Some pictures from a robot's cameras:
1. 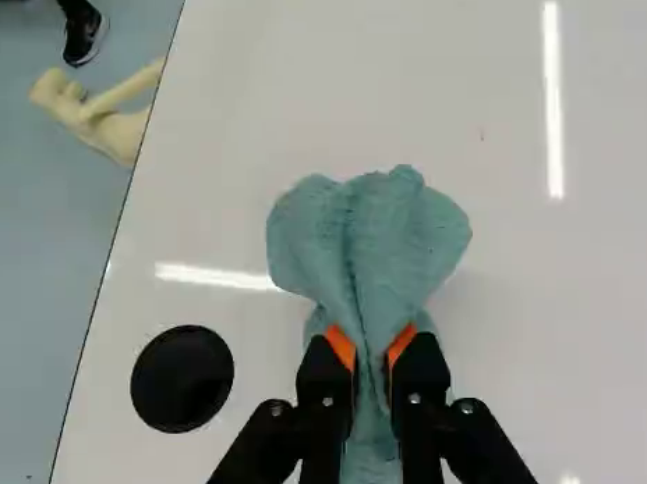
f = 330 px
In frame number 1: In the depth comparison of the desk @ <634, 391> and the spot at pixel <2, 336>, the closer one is the desk @ <634, 391>.
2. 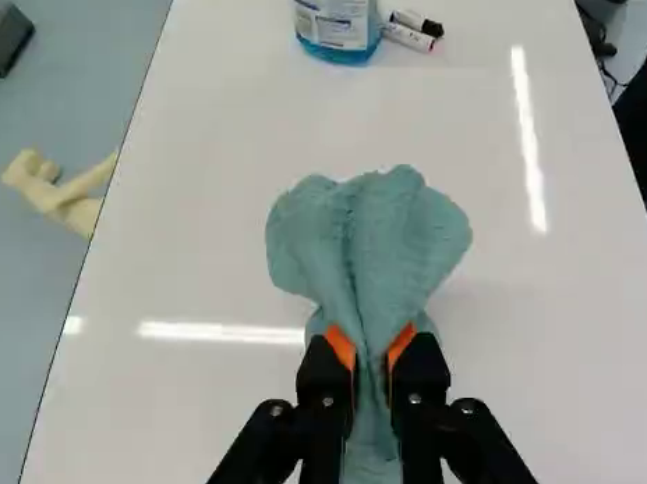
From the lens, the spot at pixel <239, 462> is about 4.1in away.
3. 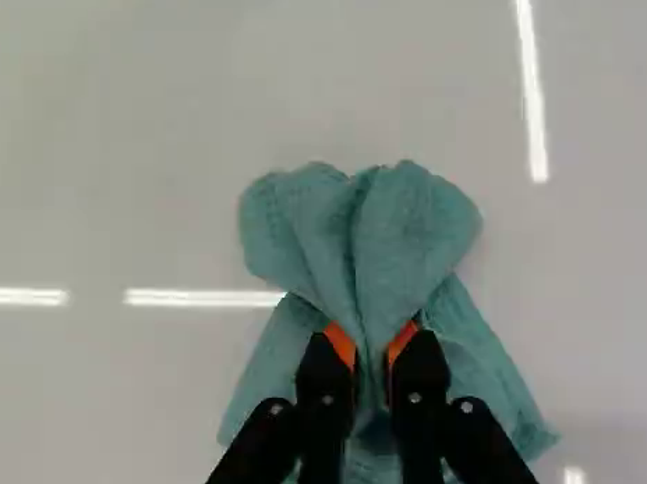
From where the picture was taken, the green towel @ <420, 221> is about 7.7in away.
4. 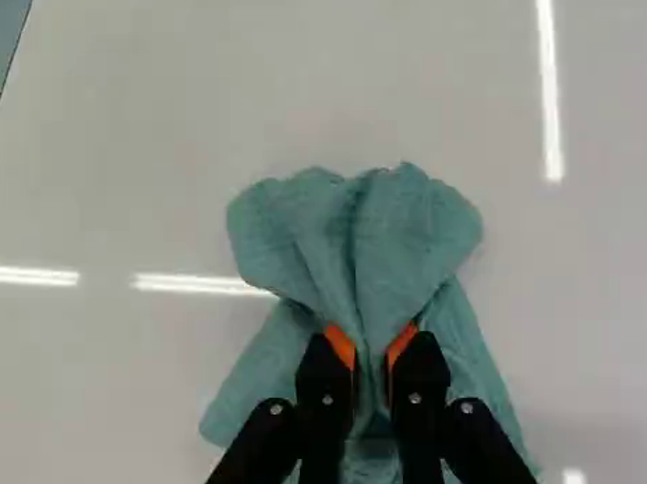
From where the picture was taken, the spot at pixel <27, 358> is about 8.9in away.
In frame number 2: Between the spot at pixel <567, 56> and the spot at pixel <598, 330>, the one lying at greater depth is the spot at pixel <567, 56>.
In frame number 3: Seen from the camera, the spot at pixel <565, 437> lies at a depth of 6.8in.
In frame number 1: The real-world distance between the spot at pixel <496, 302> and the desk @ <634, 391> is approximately 5.3in.
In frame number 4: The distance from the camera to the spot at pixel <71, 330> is 9.0in.
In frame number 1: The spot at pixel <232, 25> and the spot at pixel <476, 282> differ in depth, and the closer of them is the spot at pixel <476, 282>.
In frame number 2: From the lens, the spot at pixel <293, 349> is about 12.3in away.
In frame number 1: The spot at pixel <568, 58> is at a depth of 14.4in.
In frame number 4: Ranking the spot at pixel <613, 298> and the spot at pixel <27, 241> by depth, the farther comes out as the spot at pixel <27, 241>.
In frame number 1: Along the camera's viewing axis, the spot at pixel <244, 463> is 4.1in out.
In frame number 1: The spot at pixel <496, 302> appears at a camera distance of 11.2in.
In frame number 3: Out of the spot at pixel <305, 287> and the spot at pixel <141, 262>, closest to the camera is the spot at pixel <305, 287>.
